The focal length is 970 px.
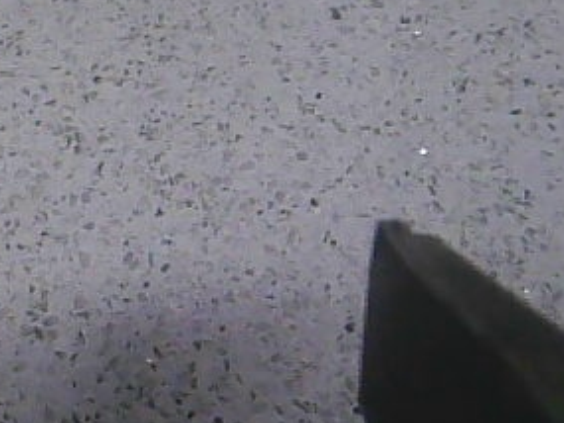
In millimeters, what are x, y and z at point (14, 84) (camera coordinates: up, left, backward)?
(34, 72, -255)

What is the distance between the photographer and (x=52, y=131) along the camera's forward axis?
25.2cm

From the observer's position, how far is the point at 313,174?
260 mm

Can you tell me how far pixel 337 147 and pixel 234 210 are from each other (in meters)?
0.034

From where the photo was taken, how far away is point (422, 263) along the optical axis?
110mm

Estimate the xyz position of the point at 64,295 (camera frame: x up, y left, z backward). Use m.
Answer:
(-0.021, 0.053, -0.237)

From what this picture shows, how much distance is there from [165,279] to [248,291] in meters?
0.021

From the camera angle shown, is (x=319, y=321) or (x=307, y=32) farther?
(x=307, y=32)

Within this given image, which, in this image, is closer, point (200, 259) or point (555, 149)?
point (200, 259)

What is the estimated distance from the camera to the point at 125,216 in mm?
247

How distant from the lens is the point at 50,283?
0.779 feet

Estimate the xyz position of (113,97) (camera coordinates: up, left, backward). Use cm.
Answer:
(3.0, 4.5, -25.8)

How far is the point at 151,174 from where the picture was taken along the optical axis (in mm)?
252

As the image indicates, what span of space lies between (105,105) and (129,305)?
55mm

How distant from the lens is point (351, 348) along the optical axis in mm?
245

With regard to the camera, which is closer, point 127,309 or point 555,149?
point 127,309

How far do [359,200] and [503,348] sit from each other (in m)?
0.169

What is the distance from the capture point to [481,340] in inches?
3.70

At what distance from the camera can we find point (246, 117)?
0.863 feet

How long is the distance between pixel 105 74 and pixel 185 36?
2.6cm
